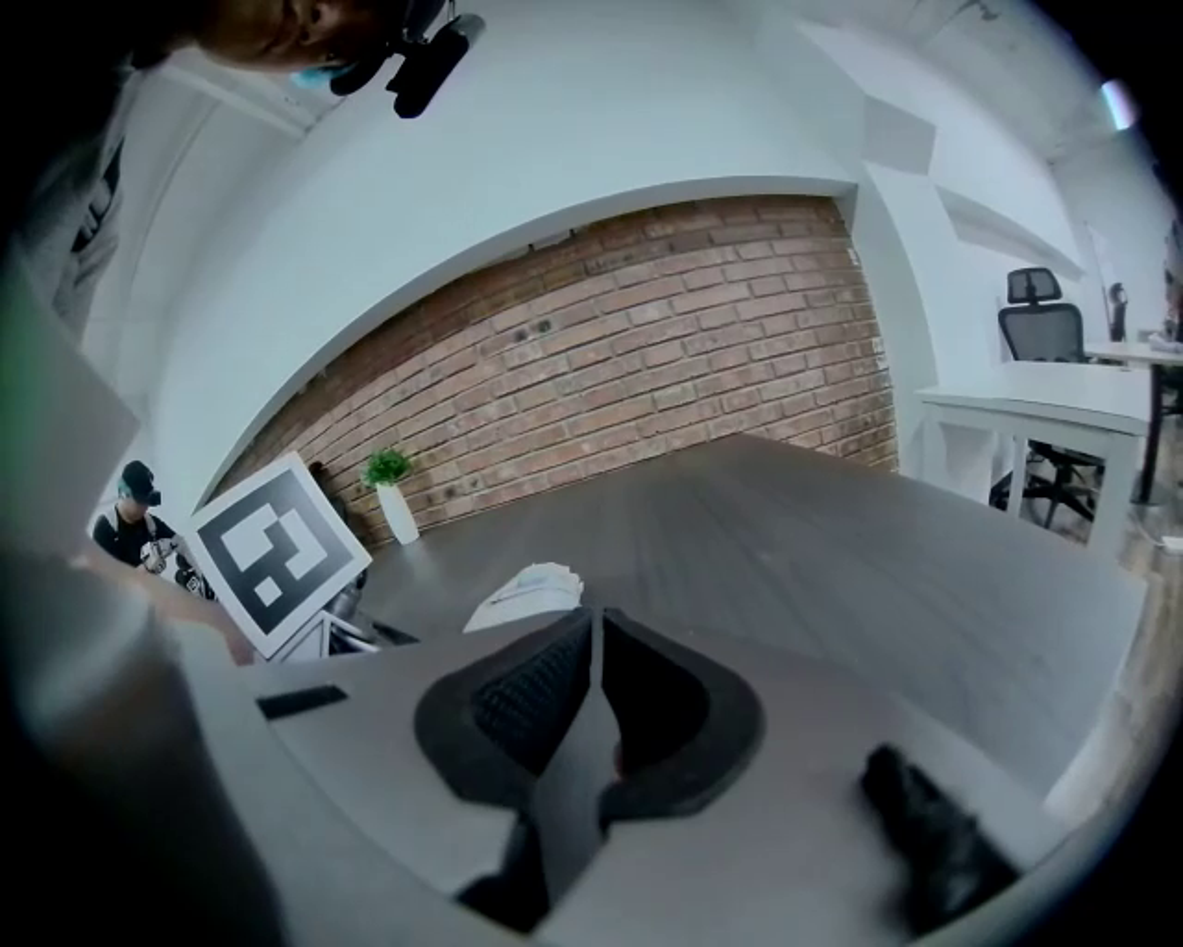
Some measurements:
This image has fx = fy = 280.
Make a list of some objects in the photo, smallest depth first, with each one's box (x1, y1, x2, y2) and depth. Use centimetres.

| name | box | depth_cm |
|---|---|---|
| white cloth | [464, 564, 584, 633] | 22.2 |
| green potted plant | [362, 448, 420, 544] | 71.4 |

